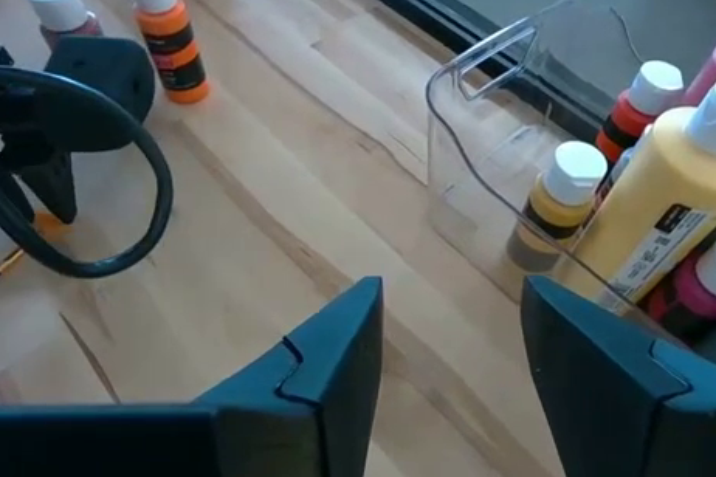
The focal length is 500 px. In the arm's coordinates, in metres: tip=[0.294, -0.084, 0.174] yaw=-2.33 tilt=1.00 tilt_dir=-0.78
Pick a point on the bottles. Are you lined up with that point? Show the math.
Bottles: at (690, 174)
Going straight down, the gripper lands at: (424, 464)
Gap right in the image ~ 0.105 m
Gap up in the image ~ 0.087 m
Image right, in the arm's axes = (cos(yaw), sin(yaw)) = (cos(-2.33), sin(-2.33)) = (-0.688, -0.725)
Image up, in the arm's axes = (-sin(yaw), cos(yaw)) = (0.725, -0.688)
Move = gap right * image right + gap up * image up = 0.105 * (-0.688, -0.725) + 0.087 * (0.725, -0.688) = (-0.009, -0.136) m
Target = tip + move = (0.294, -0.084) + (-0.009, -0.136) = (0.285, -0.220) m
Distance to move = sqrt((-0.009)**2 + (-0.136)**2) = 0.136 m
Lined up (within 0.02 m)? 0.136 >= 0.02, so no
